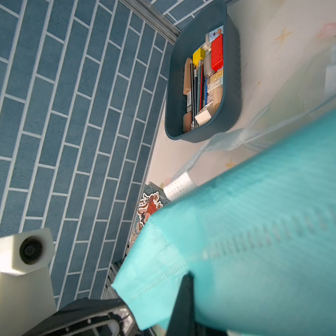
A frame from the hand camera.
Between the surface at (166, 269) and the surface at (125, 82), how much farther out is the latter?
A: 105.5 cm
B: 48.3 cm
B: 48.3 cm
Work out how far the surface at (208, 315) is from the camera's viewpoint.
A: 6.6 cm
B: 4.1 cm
A: 6.6 cm
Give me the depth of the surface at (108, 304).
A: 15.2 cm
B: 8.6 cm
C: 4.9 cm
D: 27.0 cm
A: 15.2 cm
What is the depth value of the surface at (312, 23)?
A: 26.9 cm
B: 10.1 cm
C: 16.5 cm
A: 26.9 cm
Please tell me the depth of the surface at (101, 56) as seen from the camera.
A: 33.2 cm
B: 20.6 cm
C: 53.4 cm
C: 53.4 cm
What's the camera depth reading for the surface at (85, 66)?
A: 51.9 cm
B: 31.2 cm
A: 51.9 cm
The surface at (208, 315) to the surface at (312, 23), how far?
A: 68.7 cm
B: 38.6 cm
B: 38.6 cm
